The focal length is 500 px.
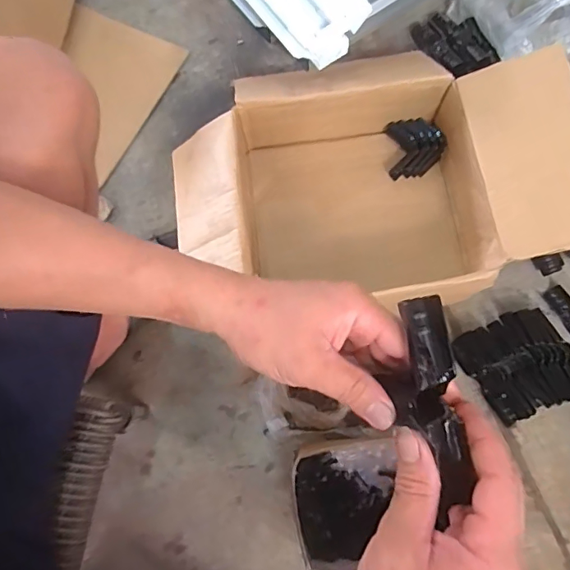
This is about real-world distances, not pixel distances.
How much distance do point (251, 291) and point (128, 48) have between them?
73.2 cm

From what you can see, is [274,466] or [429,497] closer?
[429,497]

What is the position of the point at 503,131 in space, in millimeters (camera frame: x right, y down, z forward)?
(289, -203, 640)

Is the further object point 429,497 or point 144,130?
point 144,130

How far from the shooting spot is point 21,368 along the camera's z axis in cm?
44.7

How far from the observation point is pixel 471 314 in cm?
73.0

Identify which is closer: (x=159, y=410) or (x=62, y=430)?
(x=62, y=430)

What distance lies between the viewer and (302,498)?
0.663 m

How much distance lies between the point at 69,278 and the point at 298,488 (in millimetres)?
467

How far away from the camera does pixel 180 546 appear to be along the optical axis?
0.684 m

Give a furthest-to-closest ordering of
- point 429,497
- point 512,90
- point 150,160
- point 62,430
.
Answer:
1. point 150,160
2. point 512,90
3. point 62,430
4. point 429,497

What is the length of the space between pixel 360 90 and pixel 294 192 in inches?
7.23

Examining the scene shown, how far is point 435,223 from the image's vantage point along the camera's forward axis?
2.557ft

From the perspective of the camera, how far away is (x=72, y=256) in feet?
0.991

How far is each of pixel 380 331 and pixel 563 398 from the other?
49.2cm

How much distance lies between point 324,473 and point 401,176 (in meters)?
0.444

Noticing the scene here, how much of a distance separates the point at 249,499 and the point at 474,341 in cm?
37.7

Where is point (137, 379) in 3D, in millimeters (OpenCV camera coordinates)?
(-215, 135, 734)

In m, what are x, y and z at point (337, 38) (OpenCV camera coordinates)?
(0.071, -0.331, 0.635)

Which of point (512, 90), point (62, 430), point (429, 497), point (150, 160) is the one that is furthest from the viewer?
point (150, 160)

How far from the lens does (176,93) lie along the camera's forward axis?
81.6 centimetres

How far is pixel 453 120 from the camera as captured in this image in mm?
720

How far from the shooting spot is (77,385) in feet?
1.628
